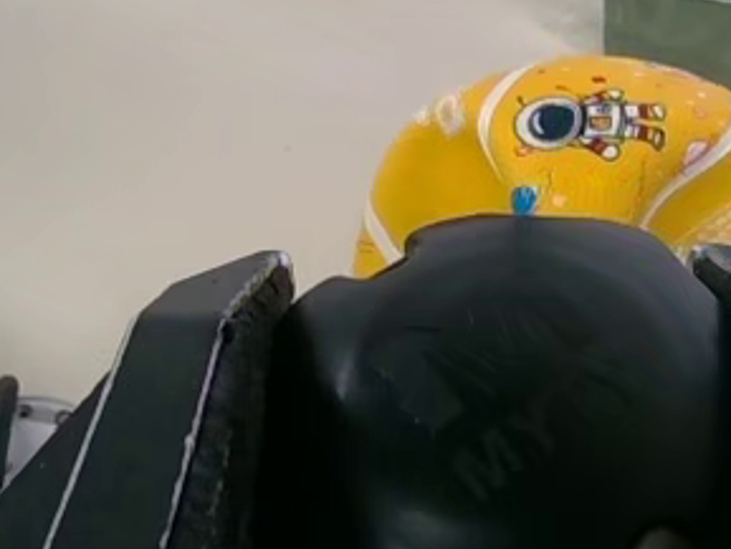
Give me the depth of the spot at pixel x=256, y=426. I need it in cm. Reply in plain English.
Looking through the camera, the spot at pixel x=256, y=426 is about 8.3 centimeters away.
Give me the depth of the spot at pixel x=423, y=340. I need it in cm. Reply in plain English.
Looking through the camera, the spot at pixel x=423, y=340 is about 7.9 centimeters away.
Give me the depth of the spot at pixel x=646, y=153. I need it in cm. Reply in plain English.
Looking through the camera, the spot at pixel x=646, y=153 is about 27.6 centimeters away.
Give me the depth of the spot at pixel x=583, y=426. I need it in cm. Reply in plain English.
Looking through the camera, the spot at pixel x=583, y=426 is about 7.3 centimeters away.
